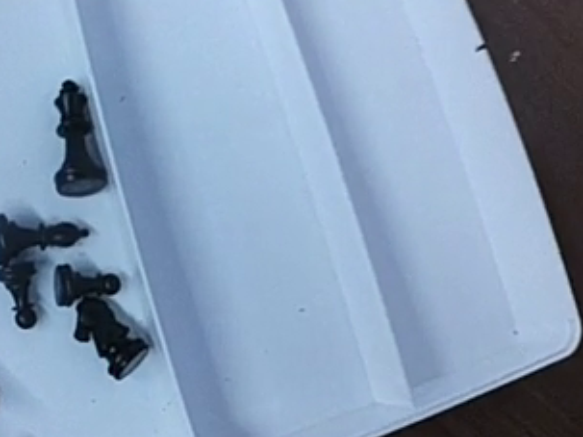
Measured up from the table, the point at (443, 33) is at 0.02 meters.
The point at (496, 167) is 0.02 meters above the table.
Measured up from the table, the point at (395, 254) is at 0.00 meters.
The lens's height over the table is 0.25 meters.
